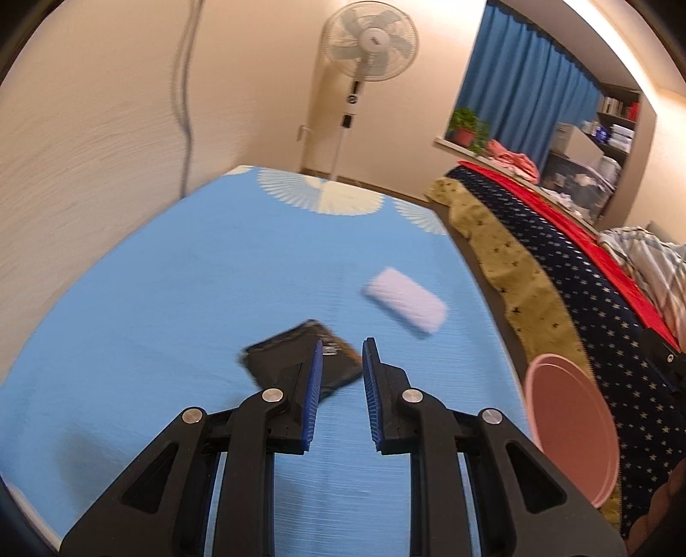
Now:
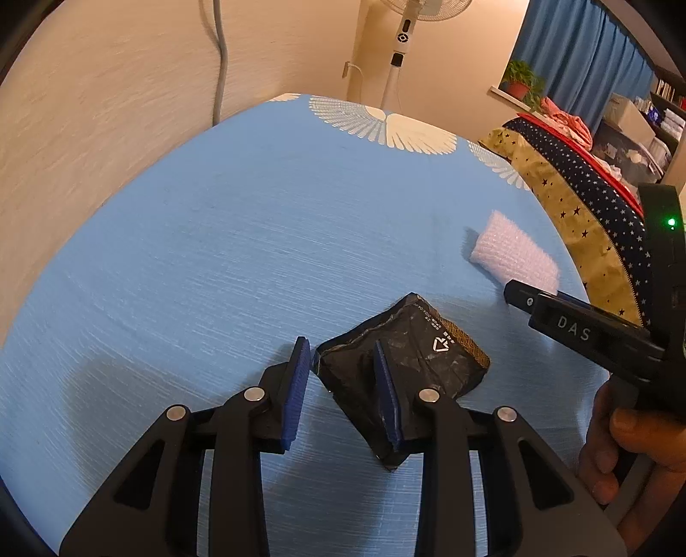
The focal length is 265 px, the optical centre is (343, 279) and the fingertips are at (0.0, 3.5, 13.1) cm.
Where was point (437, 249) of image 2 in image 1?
[340, 289]
